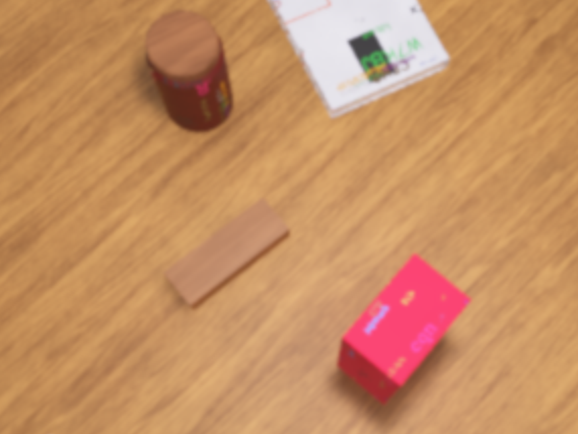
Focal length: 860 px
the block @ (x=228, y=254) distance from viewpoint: 0.852 m
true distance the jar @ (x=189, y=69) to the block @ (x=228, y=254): 0.177 m
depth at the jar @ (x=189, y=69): 0.799 m
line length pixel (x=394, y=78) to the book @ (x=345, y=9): 0.093 m
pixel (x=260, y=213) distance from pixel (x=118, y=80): 0.213 m
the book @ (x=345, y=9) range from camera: 0.935 m
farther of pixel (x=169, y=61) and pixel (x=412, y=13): pixel (x=412, y=13)
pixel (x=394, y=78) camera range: 0.910 m
